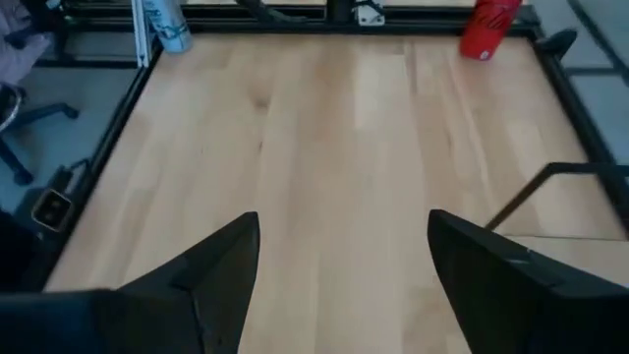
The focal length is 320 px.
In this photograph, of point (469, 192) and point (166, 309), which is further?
point (469, 192)

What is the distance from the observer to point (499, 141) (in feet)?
1.571

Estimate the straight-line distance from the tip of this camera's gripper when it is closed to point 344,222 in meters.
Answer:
0.309

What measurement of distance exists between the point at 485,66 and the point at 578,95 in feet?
0.491

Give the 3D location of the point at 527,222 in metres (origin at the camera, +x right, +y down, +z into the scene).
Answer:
(0.275, 0.058, 0.407)

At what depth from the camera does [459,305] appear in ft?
0.285

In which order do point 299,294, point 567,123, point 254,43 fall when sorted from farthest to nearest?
point 254,43
point 567,123
point 299,294

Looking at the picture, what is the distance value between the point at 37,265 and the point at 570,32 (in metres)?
0.890

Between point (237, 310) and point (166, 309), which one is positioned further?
point (237, 310)

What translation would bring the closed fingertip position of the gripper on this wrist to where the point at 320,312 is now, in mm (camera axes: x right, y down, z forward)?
(-2, 132, 248)

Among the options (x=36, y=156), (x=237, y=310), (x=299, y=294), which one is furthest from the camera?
(x=36, y=156)

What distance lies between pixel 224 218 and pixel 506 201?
1.237ft

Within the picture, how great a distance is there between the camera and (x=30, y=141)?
5.175 feet

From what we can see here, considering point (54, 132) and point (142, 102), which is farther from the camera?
point (54, 132)

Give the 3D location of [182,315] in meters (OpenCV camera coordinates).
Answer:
(-0.024, 0.025, 0.059)

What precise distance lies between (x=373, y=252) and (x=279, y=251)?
11.6 centimetres

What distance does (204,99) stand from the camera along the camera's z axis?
21.45 inches

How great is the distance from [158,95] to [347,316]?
47.3 centimetres

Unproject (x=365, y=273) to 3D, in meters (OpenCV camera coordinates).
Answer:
(0.061, 0.114, 0.378)

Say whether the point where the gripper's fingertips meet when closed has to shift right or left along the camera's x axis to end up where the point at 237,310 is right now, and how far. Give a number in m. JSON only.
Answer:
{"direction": "left", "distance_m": 0.031}

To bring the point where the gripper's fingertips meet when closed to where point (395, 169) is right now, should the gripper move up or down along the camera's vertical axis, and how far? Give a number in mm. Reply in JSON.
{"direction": "up", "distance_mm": 30}

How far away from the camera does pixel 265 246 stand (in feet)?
1.312

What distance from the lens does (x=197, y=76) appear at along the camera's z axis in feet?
1.899

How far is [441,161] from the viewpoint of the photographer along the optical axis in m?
0.462

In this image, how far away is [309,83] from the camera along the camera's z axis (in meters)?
0.560

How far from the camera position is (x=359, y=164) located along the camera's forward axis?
46.3 centimetres
